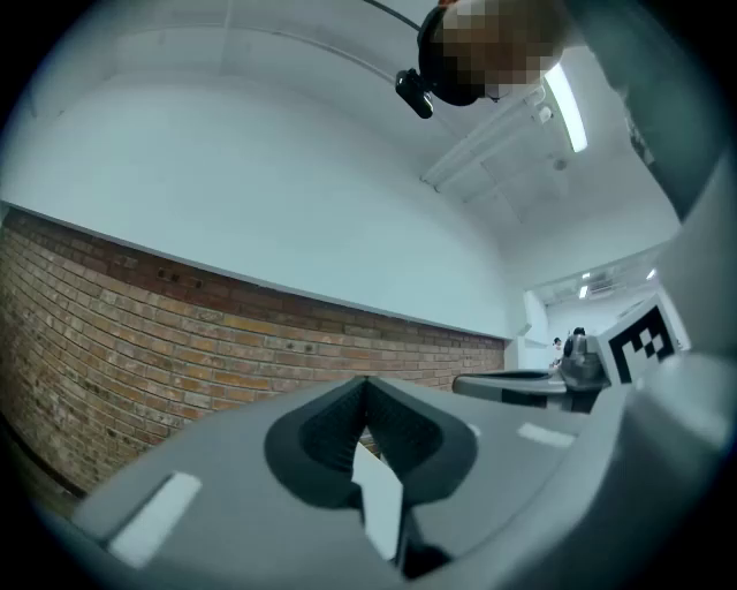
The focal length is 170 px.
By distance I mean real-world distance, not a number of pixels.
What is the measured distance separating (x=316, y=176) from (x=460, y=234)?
1.421 metres

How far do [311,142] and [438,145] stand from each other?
1.382 metres

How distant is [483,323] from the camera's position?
1411 millimetres

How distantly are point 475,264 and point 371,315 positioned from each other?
131.1 cm

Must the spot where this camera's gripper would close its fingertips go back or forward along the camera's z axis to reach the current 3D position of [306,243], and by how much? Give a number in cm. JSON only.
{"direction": "forward", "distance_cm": 60.5}

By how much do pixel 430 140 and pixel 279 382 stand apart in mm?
2342

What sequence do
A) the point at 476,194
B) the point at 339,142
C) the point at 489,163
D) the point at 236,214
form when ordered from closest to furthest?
the point at 236,214 < the point at 339,142 < the point at 489,163 < the point at 476,194

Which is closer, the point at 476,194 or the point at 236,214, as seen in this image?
the point at 236,214

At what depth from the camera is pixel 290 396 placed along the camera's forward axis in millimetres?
71

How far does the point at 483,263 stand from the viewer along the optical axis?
1.727 metres

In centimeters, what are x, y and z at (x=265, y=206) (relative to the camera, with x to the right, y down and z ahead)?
(-44.1, -38.1, 64.6)

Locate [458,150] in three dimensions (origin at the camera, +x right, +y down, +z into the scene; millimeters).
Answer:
(794, -1243, 1135)

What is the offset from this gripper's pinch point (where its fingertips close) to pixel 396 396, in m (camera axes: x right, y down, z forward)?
(0.007, -0.002, -0.032)

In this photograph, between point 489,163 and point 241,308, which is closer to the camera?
point 241,308

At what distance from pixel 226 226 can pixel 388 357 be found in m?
1.020

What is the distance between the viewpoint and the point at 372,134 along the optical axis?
125.6 centimetres

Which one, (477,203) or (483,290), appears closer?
(483,290)

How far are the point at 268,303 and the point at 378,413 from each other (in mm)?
757

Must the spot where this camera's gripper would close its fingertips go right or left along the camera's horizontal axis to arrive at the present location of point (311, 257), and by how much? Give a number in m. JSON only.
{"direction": "left", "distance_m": 0.244}

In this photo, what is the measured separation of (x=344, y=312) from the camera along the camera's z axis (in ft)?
2.914

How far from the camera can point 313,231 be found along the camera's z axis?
0.744m

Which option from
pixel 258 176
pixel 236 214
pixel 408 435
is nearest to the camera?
pixel 408 435

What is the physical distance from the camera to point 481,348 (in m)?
1.591

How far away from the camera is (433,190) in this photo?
1.521 m

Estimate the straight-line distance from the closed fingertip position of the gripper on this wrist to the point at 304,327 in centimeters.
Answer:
72.7

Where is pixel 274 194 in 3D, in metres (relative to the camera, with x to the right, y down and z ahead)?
(-0.424, -0.462, 0.679)

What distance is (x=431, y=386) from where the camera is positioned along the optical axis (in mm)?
1093
